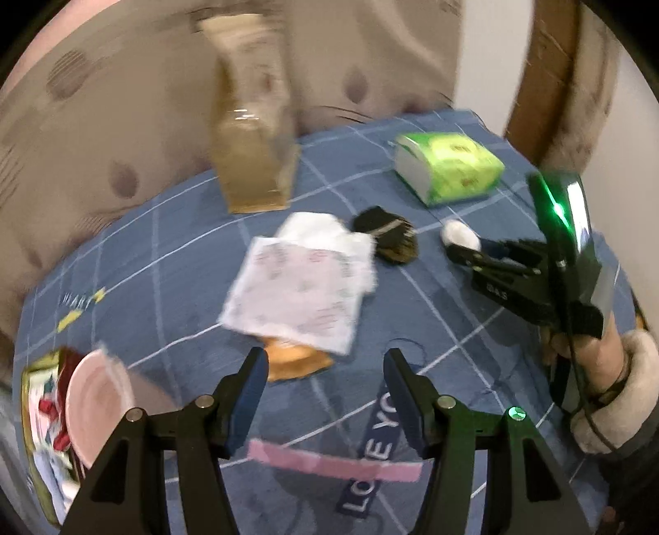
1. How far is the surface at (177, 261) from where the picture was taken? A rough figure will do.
27 cm.
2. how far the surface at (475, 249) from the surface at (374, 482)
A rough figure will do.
24 cm.
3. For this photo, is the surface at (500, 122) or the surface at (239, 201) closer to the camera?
The surface at (239, 201).
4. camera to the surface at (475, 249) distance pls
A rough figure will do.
23 cm.
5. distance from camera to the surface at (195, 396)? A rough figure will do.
19 cm.
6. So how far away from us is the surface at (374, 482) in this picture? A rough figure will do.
14 cm.
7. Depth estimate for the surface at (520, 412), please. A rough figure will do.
6 cm.
